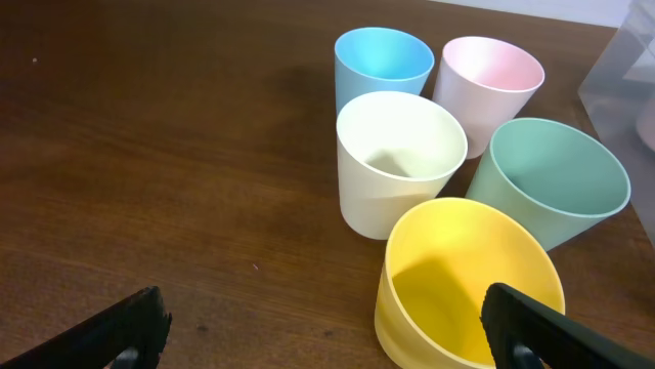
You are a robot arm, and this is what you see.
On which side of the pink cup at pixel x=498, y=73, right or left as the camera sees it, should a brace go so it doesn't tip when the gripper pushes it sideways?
right
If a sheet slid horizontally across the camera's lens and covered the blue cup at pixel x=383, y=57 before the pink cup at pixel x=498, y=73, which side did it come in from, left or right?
left
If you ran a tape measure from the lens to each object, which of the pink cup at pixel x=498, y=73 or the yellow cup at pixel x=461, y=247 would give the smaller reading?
the yellow cup
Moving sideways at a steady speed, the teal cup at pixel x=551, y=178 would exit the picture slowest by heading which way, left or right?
left
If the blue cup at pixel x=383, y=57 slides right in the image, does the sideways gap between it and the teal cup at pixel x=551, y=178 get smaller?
yes
